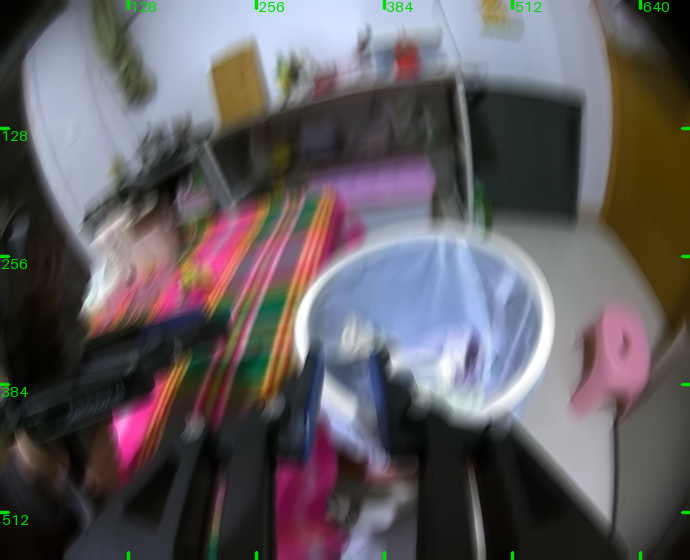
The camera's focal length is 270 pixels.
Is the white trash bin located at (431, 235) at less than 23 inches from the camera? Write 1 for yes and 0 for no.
1
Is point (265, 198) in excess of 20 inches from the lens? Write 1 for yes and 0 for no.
1
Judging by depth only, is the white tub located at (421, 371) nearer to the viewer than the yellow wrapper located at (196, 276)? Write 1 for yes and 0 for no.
1
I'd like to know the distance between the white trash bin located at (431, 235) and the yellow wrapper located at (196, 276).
about 12.8 inches
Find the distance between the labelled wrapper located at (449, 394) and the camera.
about 7.9 inches
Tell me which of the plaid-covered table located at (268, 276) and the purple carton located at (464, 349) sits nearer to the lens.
the purple carton
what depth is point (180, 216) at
about 43.4 inches
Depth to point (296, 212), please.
about 18.1 inches
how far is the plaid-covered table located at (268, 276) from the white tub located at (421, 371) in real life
about 8.6 inches
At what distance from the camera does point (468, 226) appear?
about 36.9 inches
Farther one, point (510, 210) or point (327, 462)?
point (510, 210)
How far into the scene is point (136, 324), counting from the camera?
about 5.8 inches
